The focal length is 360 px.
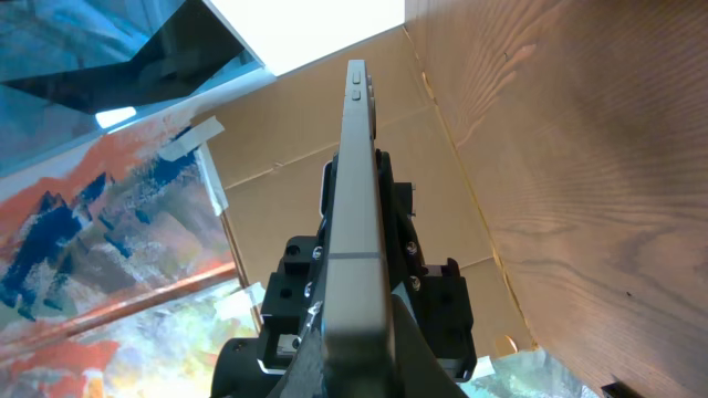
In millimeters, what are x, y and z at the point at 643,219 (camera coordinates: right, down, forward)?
(230, 17, 279)

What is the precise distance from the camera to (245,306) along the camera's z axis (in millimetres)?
872

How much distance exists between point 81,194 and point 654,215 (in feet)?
3.791

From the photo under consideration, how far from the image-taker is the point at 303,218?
2.779 feet

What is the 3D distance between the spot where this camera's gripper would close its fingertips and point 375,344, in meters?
0.036

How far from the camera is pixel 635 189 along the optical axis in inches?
10.82

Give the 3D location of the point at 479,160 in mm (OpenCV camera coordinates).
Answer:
(247, -70, 687)

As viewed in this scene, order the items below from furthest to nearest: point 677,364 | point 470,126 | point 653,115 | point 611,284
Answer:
1. point 470,126
2. point 611,284
3. point 677,364
4. point 653,115

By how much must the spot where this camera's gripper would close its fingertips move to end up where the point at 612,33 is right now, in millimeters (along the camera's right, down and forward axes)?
(177, -146, 146)

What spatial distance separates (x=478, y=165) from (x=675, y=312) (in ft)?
1.477

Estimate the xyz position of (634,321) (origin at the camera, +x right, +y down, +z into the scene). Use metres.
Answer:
(0.279, 0.122, 0.349)

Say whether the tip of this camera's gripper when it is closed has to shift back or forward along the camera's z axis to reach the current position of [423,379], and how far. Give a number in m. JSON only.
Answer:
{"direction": "back", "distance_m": 0.034}

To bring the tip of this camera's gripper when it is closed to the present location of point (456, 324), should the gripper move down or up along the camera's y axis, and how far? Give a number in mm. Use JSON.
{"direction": "down", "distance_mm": 22}

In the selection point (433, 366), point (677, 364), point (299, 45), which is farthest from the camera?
point (299, 45)

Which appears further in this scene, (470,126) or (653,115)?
(470,126)

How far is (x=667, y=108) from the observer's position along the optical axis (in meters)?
0.219

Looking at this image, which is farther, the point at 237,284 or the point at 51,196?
the point at 51,196

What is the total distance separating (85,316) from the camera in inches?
36.42

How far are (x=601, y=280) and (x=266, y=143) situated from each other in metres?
0.714

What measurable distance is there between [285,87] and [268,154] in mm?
166

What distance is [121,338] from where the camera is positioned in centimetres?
91.4

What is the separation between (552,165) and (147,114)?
93.3 centimetres

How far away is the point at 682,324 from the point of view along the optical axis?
282mm

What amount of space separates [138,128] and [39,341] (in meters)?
0.615

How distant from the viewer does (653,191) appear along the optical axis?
0.257m

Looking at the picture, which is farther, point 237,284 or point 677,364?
point 237,284

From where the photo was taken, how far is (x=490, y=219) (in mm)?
771
